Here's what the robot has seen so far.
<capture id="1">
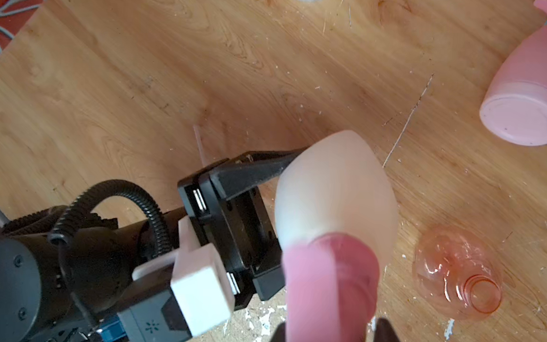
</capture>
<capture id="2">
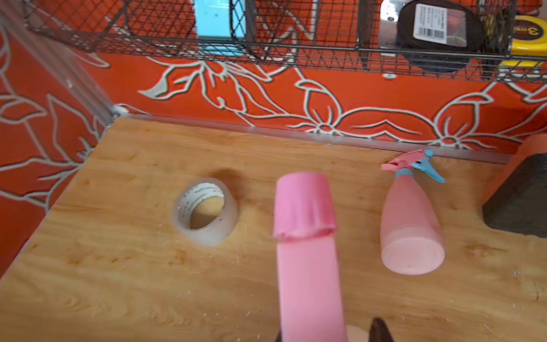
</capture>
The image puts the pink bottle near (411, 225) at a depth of 38.5 cm.
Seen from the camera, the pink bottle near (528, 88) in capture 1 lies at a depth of 26.7 cm.
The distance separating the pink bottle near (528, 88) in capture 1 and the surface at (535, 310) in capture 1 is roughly 24.0 cm.
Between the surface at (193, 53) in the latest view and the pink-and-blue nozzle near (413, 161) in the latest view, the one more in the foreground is the surface at (193, 53) in the latest view.
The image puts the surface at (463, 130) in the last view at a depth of 49.7 cm.
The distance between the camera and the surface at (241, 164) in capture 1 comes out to 23.6 cm.
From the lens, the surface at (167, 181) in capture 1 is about 47.2 cm away.
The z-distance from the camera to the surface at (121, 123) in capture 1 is 50.2 cm.
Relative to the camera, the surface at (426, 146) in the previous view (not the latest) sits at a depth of 37.3 cm.
